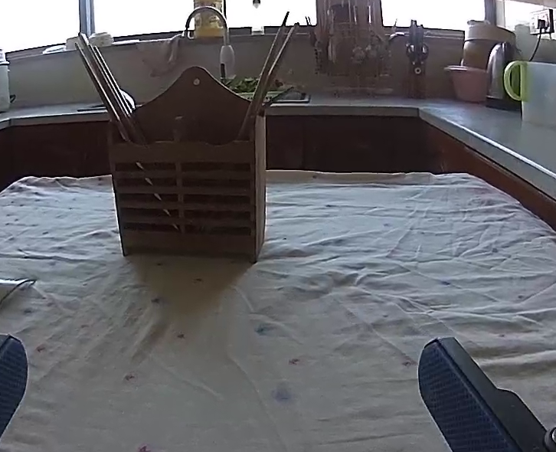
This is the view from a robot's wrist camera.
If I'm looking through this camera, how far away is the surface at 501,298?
roughly 36.6 cm
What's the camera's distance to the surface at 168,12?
roughly 205.1 cm
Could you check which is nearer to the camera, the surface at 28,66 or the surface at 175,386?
the surface at 175,386
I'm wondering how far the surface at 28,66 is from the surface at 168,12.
roughly 74.2 cm
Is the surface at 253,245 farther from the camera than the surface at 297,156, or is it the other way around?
the surface at 297,156
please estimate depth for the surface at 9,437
roughly 21.4 cm
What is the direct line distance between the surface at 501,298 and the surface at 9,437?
roughly 37.3 cm
